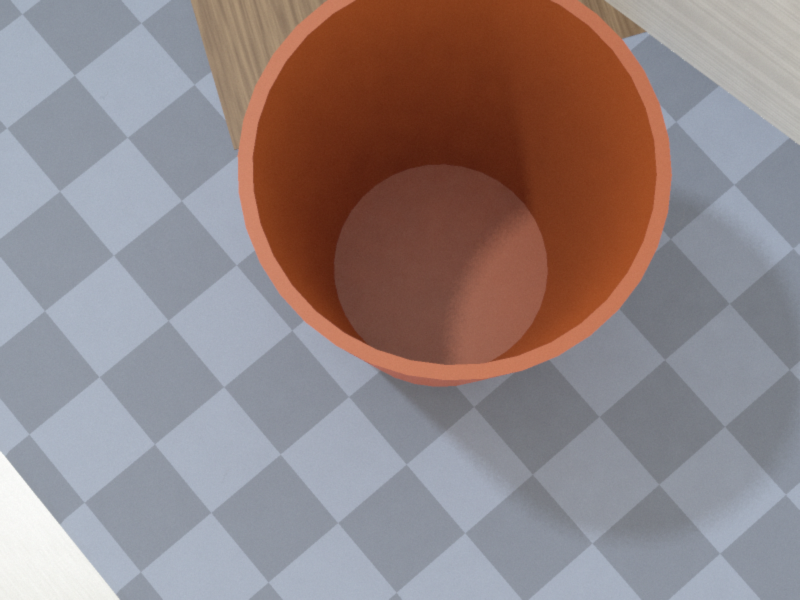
Question: Which is farther from the spot the photo was taken from, the spot at 472,370 or the cup at pixel 454,180?
Answer: The cup at pixel 454,180

Question: How far does the spot at 558,193 sit from the cup at pixel 454,180?
Answer: Approximately 0.036 m

Question: The spot at 558,193: more than 0.23 m from the lens or not?
Answer: Yes

Question: The spot at 721,100 vs the spot at 371,52, which is nearer the lens?
Answer: The spot at 371,52

